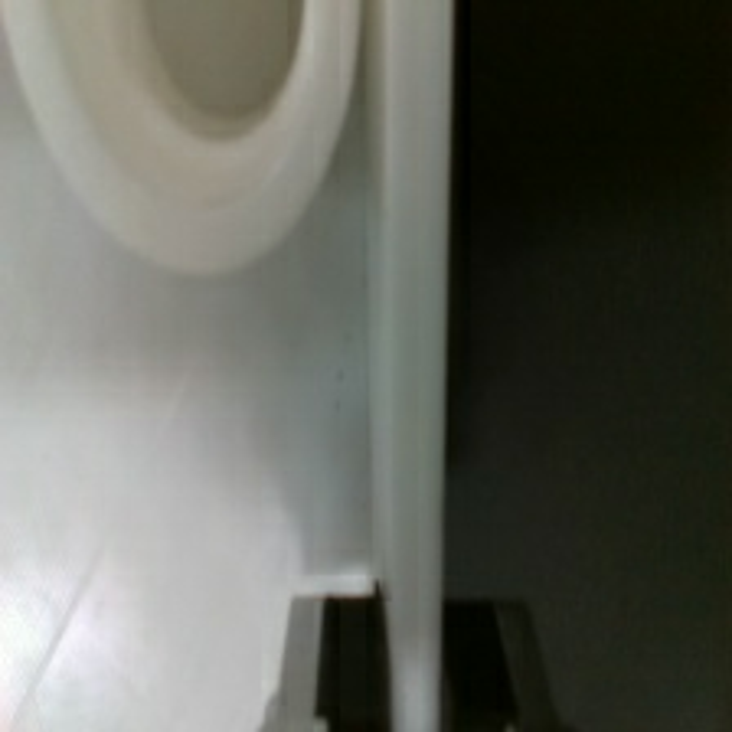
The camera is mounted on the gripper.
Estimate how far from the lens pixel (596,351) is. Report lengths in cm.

~10.2 centimeters.

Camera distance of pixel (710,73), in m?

~0.092 meters.

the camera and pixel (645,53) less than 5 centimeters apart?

Nope.

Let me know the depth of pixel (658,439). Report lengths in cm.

~10.7 centimeters.

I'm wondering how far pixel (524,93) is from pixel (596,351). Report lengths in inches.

~1.3 inches.

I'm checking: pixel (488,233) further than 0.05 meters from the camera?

Yep.

